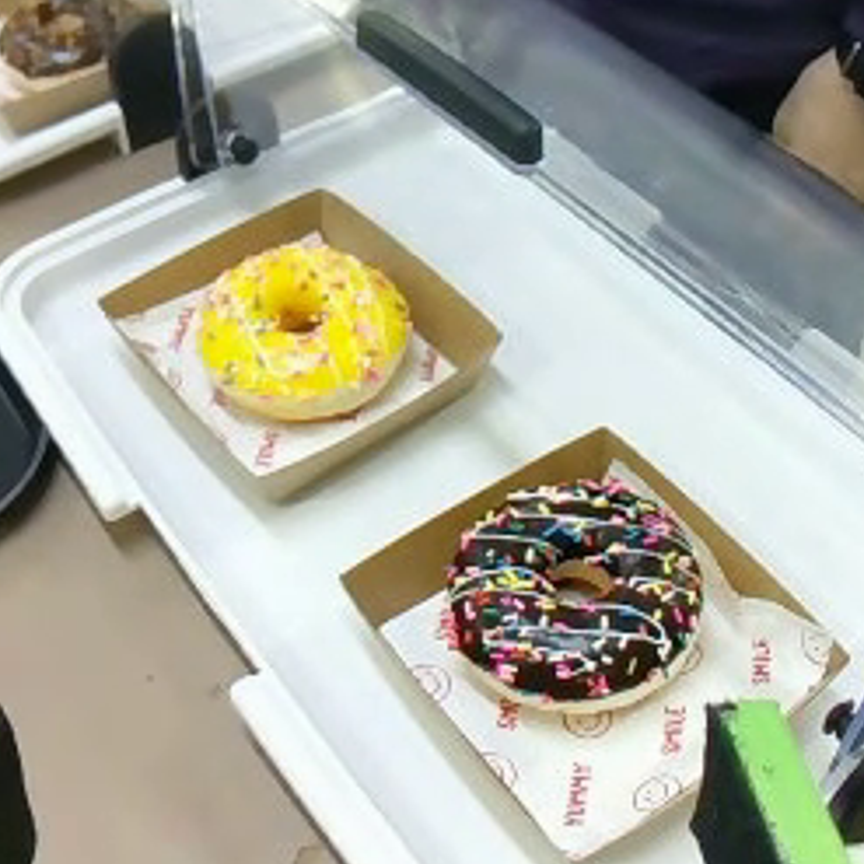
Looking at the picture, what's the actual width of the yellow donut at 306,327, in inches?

It measures about 3.7 in.

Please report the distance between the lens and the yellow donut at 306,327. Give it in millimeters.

567 mm from the camera.

